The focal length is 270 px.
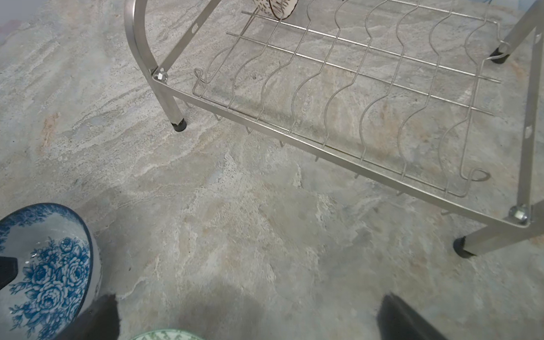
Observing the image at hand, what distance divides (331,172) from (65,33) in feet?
1.44

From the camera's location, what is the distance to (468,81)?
33.6cm

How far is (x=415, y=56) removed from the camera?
1.155 ft

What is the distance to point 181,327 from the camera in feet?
0.79

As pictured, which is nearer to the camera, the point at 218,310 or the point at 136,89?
the point at 218,310

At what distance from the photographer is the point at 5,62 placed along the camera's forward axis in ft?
1.22

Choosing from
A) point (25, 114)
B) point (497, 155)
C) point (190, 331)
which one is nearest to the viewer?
point (190, 331)

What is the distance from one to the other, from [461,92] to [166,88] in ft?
1.07

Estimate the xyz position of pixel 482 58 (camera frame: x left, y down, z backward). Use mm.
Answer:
(-254, -128, -347)

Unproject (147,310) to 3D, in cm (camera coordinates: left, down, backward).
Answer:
(11.3, 11.7, -24.6)

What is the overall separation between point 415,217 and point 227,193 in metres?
0.18

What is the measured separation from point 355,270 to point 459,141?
17.4 cm

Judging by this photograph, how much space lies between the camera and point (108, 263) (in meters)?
0.26

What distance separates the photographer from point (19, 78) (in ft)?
1.17

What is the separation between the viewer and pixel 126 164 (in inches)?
11.89

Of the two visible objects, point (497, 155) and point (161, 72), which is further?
point (497, 155)

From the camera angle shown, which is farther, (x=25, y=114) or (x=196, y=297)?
(x=25, y=114)

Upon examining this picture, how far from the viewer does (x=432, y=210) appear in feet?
0.91

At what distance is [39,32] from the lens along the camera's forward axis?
394mm

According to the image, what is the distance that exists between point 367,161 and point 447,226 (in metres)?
0.09

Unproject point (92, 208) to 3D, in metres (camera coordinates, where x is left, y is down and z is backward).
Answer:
(0.193, 0.038, -0.283)

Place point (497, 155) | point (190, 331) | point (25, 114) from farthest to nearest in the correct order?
1. point (25, 114)
2. point (497, 155)
3. point (190, 331)

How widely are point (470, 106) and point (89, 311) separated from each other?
1.229 feet
